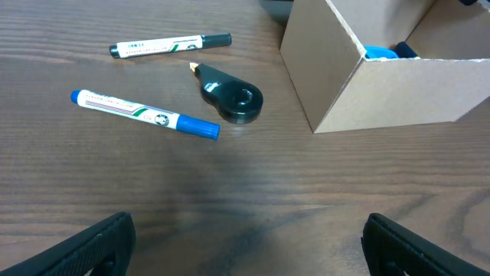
> Down or up in the image: which way moves the gripper away from the smooth white cylindrical whiteboard marker at (125, 50)?
A. up
B. down
B
> To bring the box at (360, 92) to the blue marker at (136, 111), should the robot move it toward the left or the right side of the image?
A. left
B. right
A
> Versus the box at (360, 92), is the smooth white cylindrical whiteboard marker at (125, 50) further right or further left in the image?
A. left
B. right
A
> Looking from the smooth white cylindrical whiteboard marker at (125, 50) in the image, is the blue marker at (136, 111) up or down?
A. down
B. up
A
> Is the smooth white cylindrical whiteboard marker at (125, 50) located up or down from the box at (360, 92), as seen in the picture?
A. up
B. down
A
